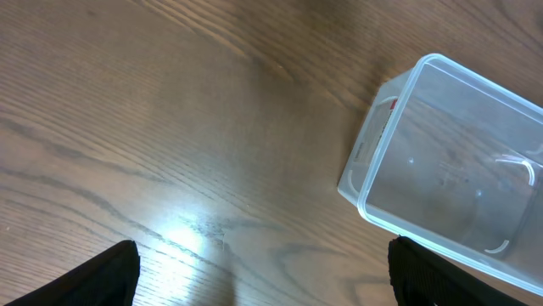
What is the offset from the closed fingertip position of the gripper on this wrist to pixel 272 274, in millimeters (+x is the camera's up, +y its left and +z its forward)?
(-126, 0, 267)

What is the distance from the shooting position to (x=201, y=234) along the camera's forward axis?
13.69 inches

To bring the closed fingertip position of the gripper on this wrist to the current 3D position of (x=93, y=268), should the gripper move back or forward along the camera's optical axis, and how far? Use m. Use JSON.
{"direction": "back", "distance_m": 0.024}

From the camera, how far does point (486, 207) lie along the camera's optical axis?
40.0cm

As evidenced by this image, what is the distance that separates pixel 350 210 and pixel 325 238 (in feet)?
0.167

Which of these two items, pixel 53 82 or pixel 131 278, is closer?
pixel 131 278

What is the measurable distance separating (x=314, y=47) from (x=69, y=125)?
31.4 cm

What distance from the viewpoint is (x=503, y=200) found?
0.404 meters

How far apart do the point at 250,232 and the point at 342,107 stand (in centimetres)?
20.2

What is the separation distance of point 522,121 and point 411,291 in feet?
1.520

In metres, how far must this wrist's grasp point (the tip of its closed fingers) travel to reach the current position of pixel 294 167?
0.266

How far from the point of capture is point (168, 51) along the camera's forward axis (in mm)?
333

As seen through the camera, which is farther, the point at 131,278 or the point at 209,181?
the point at 209,181

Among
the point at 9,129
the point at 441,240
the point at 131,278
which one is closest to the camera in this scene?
the point at 131,278

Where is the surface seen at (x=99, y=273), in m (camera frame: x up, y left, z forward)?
(-0.031, 0.045, 0.071)

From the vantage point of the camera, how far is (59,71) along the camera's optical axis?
318mm

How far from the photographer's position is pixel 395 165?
0.378 meters

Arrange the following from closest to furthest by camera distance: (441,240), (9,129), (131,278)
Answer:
(131,278) < (9,129) < (441,240)

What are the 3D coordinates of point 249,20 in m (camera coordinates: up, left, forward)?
(0.166, 0.030, 0.344)

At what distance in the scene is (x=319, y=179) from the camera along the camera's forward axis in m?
0.364

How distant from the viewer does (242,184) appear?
0.352 metres

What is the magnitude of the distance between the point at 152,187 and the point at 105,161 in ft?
0.206

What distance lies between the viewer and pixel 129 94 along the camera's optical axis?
0.329 m

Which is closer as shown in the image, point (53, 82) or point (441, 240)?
point (53, 82)

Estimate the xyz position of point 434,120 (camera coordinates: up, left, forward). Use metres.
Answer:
(0.046, -0.225, 0.382)

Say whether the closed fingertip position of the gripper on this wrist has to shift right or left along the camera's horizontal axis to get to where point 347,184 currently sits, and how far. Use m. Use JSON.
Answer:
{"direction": "right", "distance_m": 0.091}

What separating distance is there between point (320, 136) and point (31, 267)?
1.260 ft
